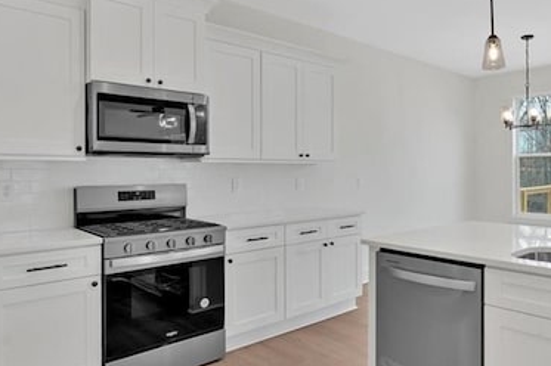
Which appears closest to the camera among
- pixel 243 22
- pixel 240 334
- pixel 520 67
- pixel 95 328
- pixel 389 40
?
pixel 95 328

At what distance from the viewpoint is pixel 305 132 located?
3.90 metres

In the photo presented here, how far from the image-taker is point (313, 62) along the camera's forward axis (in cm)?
395

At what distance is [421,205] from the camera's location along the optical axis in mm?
5606

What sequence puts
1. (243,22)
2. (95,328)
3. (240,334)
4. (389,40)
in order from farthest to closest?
(389,40) → (243,22) → (240,334) → (95,328)

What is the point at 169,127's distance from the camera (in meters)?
3.07

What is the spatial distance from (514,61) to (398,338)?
15.3ft

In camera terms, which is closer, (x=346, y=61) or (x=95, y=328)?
(x=95, y=328)

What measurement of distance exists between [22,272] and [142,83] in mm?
1284

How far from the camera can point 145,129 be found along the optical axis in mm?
2971

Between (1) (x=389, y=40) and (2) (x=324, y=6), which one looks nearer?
(2) (x=324, y=6)

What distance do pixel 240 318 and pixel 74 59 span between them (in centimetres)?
197

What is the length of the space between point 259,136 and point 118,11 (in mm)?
1306

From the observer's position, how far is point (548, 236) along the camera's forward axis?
2267 millimetres

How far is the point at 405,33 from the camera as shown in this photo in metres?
4.49

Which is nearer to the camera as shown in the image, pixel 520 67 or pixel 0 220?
pixel 0 220

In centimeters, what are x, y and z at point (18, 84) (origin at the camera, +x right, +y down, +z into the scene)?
(-138, -54, 263)

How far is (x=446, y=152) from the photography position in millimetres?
5991

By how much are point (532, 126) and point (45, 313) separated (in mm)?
4492

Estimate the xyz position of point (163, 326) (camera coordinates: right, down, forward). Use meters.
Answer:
(-0.68, 0.90, 2.86)

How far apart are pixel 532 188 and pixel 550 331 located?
4924 mm

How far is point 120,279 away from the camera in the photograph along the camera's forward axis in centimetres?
268

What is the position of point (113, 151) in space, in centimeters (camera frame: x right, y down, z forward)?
(-96, -19, 283)
